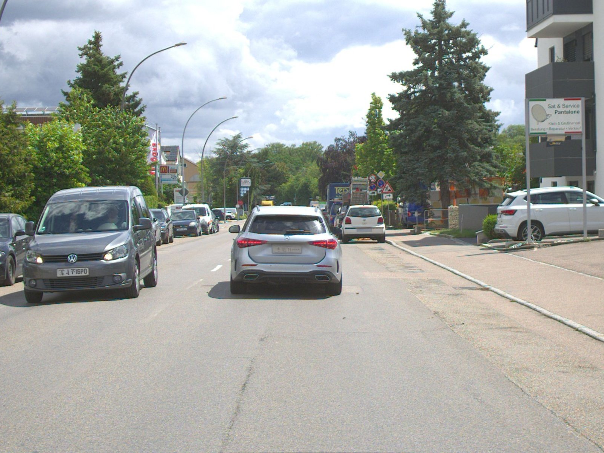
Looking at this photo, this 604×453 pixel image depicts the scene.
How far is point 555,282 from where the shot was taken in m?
23.3

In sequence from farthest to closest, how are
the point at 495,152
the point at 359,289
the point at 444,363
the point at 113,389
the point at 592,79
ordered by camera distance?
the point at 495,152 → the point at 592,79 → the point at 359,289 → the point at 444,363 → the point at 113,389

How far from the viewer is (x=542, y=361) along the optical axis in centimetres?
1249

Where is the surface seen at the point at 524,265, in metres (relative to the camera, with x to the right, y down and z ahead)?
(4.92, 0.86, 28.59)

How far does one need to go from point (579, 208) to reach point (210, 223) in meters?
34.3

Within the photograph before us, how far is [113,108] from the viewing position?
223 ft

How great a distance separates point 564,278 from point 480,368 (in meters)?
12.6

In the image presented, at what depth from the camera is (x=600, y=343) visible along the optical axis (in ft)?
46.8

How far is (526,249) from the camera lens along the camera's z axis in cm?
3536

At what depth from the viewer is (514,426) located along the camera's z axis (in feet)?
29.1

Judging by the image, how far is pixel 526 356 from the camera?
1284cm

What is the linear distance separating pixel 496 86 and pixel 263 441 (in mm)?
56664

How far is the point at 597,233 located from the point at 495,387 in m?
26.0

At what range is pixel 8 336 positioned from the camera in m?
14.8

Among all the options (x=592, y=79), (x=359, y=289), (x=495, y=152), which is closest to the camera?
(x=359, y=289)

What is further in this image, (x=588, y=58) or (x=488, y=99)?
(x=488, y=99)

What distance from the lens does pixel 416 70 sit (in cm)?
6623

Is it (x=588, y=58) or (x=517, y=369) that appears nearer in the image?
(x=517, y=369)

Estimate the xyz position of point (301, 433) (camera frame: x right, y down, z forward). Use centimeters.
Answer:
(0, 138, 867)

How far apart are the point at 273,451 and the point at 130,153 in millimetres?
57997

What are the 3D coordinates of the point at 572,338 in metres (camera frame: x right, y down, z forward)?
(3.08, 1.26, 14.72)

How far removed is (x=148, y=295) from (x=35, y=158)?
21.2 m

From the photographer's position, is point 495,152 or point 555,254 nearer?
point 555,254
